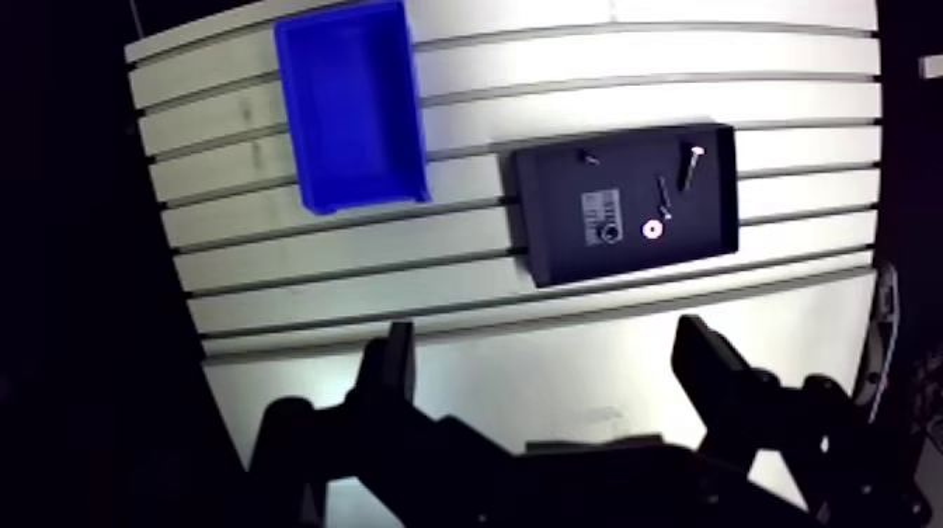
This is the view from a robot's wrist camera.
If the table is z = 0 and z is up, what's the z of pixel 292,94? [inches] 2.8 inches
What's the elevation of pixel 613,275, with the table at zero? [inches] 0.6 inches
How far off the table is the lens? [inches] 19.1 inches
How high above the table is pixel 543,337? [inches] 0.0 inches
